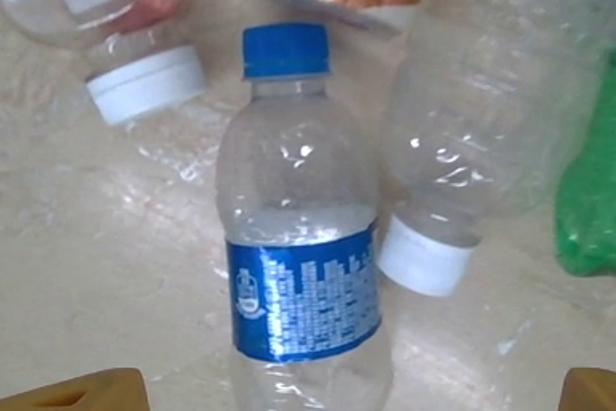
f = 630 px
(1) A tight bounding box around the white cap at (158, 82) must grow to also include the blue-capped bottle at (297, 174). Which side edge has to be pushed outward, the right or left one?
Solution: right
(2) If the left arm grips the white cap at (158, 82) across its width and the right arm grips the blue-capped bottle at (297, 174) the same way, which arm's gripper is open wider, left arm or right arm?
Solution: right arm
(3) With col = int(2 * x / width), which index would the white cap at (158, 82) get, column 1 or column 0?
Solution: column 0
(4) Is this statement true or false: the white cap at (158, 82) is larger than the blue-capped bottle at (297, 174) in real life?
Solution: false
